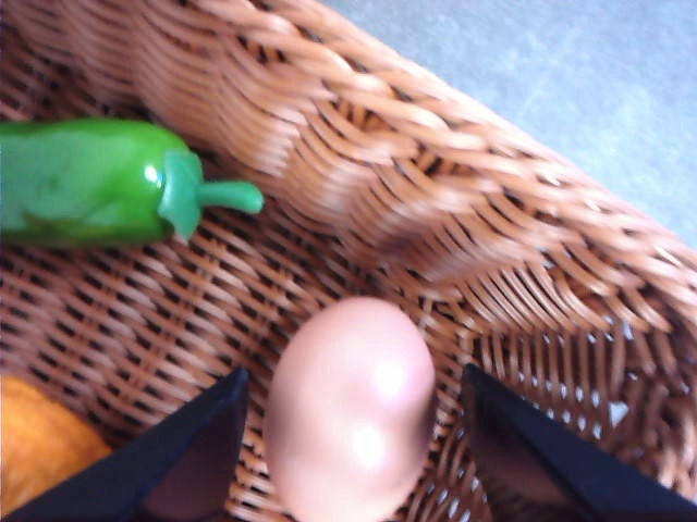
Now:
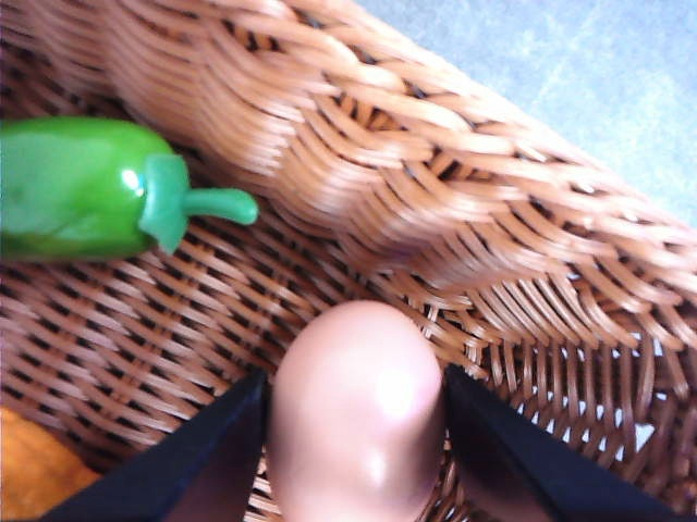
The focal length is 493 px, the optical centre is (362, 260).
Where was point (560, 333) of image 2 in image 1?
[541, 321]
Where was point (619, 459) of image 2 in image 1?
[597, 436]
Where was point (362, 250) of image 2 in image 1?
[360, 245]
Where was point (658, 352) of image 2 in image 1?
[628, 335]
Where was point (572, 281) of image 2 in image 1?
[547, 269]
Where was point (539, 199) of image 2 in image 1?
[511, 190]
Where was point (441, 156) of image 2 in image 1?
[426, 153]
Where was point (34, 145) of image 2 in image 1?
[72, 144]
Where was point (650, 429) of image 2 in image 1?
[623, 407]
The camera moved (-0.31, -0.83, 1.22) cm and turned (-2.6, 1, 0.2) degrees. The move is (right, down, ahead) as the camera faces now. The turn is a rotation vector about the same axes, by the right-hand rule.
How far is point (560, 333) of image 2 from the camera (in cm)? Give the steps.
In image 1: (541, 321)
Lens distortion: small
With the camera's turn undone = (541, 321) rotated by (2.6, -1, -0.2) degrees = (531, 297)
Shift in y = 297 - 333 = -36 px
Pixels from centre = 297 - 260 = 37 px
Depth = (focal length * move down - pixels from centre * move ahead) / shift = (493 * (-0.83) - 37 * 1.22) / (-36) = (-409.19 - 45.14) / (-36) = -454.33 / (-36) = 12.6 cm
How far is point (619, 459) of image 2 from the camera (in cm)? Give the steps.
In image 1: (597, 436)
Lens distortion: small
With the camera's turn undone = (597, 436) rotated by (2.6, -1, -0.2) degrees = (584, 409)
Shift in y = 409 - 459 = -50 px
Pixels from centre = 409 - 260 = 149 px
Depth = (focal length * move down - pixels from centre * move ahead) / shift = (493 * (-0.83) - 149 * 1.22) / (-50) = (-409.19 - 181.78) / (-50) = -590.97 / (-50) = 11.8 cm
